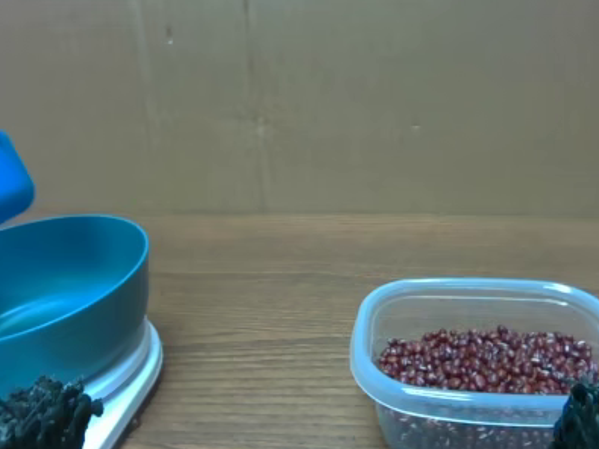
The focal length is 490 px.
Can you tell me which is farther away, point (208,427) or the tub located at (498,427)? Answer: Point (208,427) sits farther back.
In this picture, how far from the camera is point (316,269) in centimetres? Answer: I'd say 51.4 centimetres.
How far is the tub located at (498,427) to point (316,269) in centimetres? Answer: Approximately 29.1 centimetres.
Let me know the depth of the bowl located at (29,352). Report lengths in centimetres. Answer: Somewhere near 27.2 centimetres.
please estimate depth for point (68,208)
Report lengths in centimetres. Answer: 71.8 centimetres.
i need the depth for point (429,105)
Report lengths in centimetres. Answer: About 56.5 centimetres.
